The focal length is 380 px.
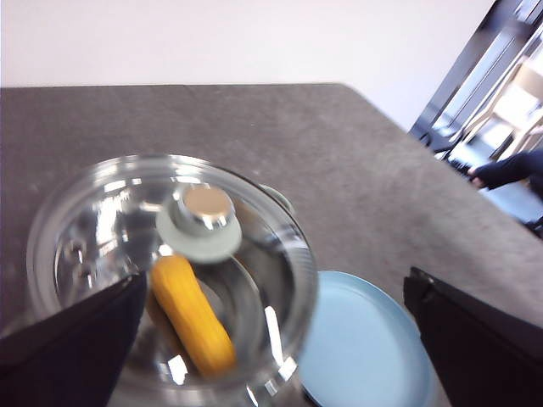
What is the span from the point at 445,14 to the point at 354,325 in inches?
45.29

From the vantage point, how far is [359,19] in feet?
3.316

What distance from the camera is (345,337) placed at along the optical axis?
19.42 inches

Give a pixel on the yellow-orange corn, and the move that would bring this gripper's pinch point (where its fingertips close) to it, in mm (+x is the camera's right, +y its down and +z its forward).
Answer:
[193, 315], offset (-70, 66, 187)

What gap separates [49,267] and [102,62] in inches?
20.95

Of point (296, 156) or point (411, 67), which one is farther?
point (411, 67)

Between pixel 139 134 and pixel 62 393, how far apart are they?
24.62 inches

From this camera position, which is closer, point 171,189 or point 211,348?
point 211,348

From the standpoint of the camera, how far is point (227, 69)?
882 mm

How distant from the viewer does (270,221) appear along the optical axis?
419 millimetres

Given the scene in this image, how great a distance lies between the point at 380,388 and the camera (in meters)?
0.458

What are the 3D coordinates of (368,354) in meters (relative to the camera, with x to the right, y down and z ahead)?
(0.114, 0.190, 0.486)

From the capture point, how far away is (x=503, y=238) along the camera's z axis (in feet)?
2.654

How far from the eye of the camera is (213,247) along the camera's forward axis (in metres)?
0.318

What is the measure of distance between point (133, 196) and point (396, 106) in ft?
4.437

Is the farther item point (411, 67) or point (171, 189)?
point (411, 67)

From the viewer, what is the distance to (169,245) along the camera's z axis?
0.309 metres

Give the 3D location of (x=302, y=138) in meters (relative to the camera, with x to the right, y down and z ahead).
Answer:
(0.054, -0.142, 0.837)
